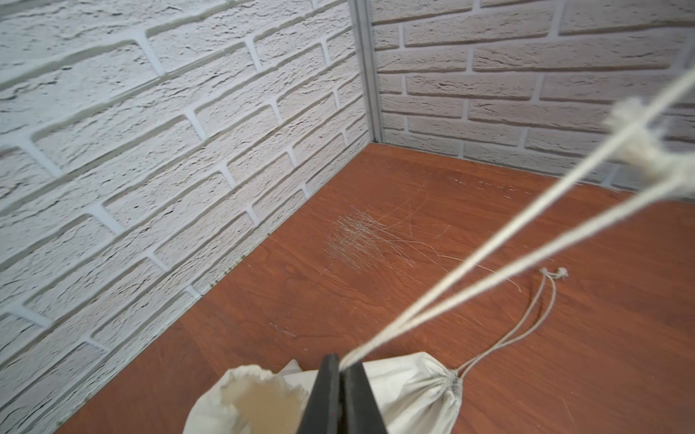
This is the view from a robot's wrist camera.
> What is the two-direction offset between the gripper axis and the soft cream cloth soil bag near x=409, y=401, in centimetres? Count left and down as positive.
[-6.8, 17.3]
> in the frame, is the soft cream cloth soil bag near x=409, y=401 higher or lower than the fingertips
lower
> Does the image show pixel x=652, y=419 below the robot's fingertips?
yes
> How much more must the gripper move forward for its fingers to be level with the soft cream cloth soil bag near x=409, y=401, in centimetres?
8.1
